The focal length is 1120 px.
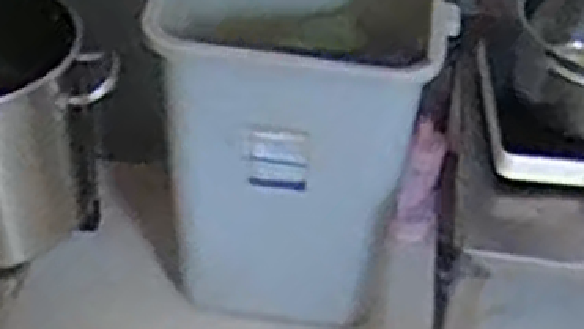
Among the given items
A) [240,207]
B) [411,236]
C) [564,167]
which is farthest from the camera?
[411,236]

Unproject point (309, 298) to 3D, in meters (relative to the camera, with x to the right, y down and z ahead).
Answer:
(0.025, 0.196, 1.648)

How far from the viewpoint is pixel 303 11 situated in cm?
168.9

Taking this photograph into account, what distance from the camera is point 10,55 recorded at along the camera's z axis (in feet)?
5.533

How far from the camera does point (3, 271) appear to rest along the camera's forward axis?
1.592m

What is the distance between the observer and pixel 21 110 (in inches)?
57.01

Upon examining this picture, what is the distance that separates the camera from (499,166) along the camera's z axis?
4.774ft

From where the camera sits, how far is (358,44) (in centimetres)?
168.0

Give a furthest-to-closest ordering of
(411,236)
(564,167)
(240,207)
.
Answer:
(411,236), (240,207), (564,167)

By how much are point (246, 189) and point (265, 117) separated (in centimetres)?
12.8

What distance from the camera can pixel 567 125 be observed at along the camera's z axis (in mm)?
1474

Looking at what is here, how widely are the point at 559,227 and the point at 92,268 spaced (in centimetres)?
68.4

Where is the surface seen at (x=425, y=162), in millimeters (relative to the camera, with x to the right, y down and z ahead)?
(213, -3, 1779)

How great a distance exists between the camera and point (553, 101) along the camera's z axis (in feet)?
4.803

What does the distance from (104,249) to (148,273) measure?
78 mm

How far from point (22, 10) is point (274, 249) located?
0.515 metres

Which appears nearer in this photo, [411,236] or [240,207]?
[240,207]

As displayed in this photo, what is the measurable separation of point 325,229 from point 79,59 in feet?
1.344

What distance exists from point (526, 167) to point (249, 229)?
0.405 m

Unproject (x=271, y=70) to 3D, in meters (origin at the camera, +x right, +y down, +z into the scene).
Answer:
(-0.026, -0.122, 1.442)

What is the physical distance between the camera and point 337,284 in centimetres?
161.9

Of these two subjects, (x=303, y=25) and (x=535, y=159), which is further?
(x=303, y=25)

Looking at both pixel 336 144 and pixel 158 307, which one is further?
pixel 158 307
